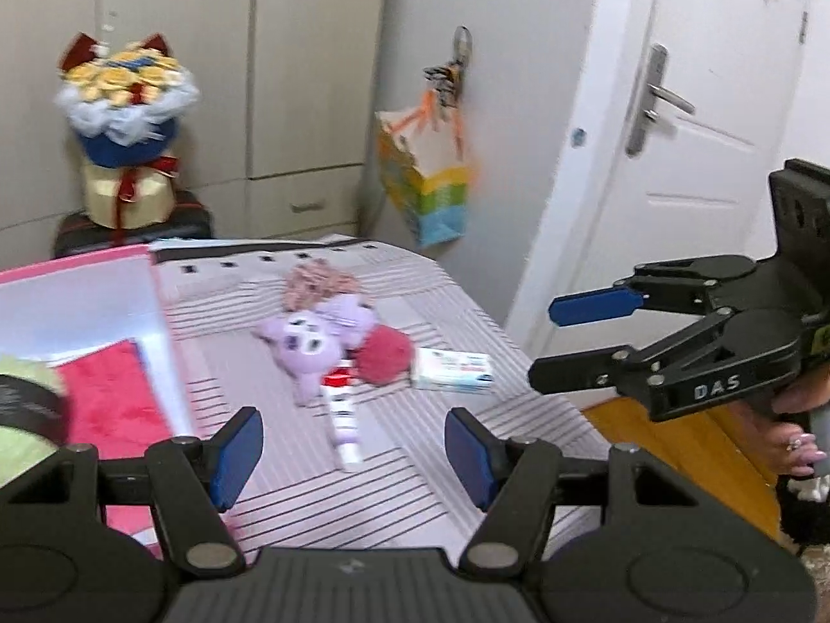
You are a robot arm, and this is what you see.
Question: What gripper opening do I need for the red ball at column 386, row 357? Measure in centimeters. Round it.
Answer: 5

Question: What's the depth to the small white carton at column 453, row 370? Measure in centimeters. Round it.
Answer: 47

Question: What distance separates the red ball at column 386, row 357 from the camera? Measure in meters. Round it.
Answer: 0.46

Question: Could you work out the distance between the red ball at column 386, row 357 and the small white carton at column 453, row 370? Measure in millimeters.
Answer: 72

